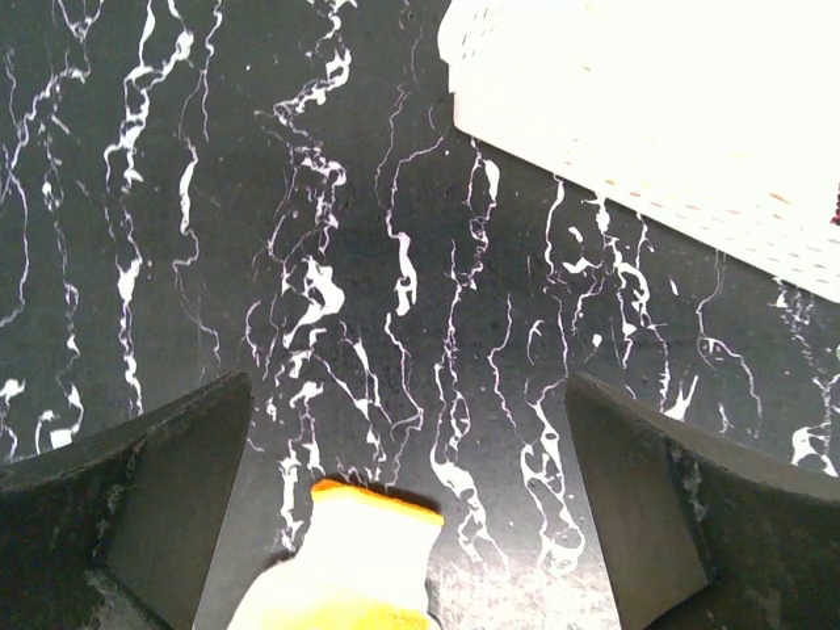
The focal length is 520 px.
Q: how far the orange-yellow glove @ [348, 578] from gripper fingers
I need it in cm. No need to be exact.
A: 20 cm
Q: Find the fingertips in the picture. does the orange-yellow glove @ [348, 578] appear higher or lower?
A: lower
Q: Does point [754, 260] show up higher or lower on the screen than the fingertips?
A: higher
